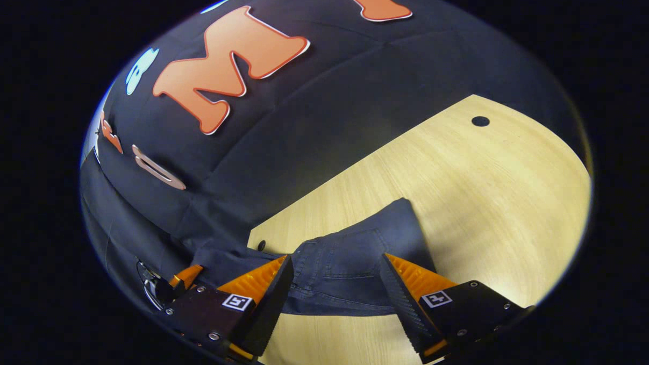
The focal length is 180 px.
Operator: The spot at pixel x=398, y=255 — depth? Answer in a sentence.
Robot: Seen from the camera, the spot at pixel x=398, y=255 lies at a depth of 23.4 centimetres.
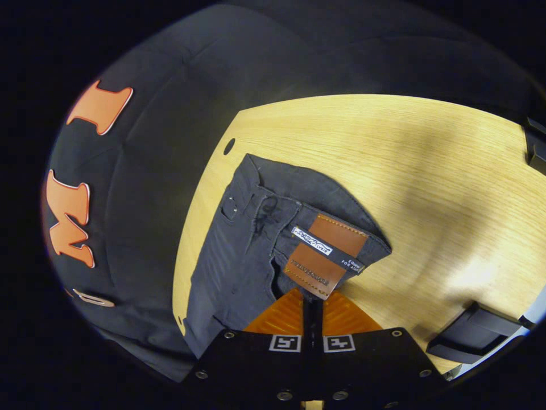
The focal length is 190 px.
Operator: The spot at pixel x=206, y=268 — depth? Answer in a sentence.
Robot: Seen from the camera, the spot at pixel x=206, y=268 lies at a depth of 33.8 centimetres.
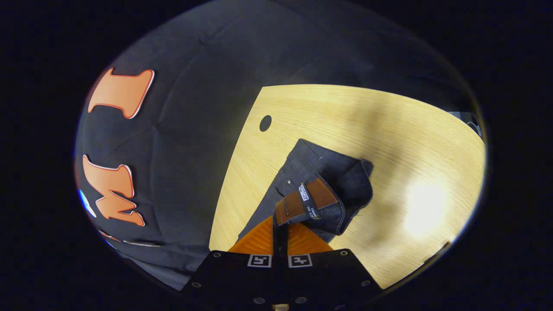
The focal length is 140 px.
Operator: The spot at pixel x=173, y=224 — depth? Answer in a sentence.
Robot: Seen from the camera, the spot at pixel x=173, y=224 lies at a depth of 42.6 centimetres.
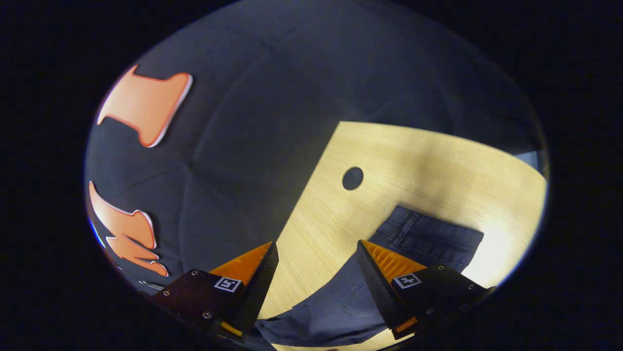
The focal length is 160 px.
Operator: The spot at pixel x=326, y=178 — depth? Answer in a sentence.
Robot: Seen from the camera, the spot at pixel x=326, y=178 lies at a depth of 39.1 centimetres.
